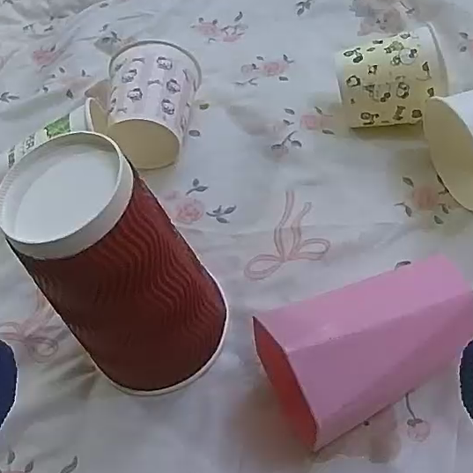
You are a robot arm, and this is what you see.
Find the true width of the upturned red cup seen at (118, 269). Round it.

6 centimetres

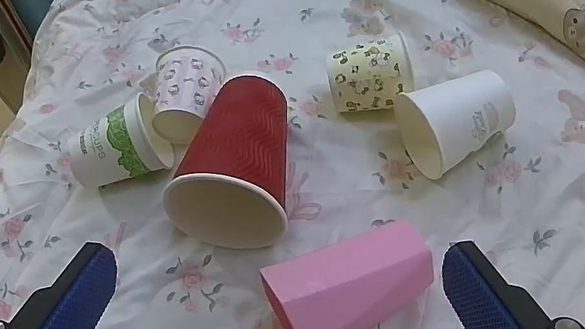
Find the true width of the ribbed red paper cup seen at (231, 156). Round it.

7 centimetres

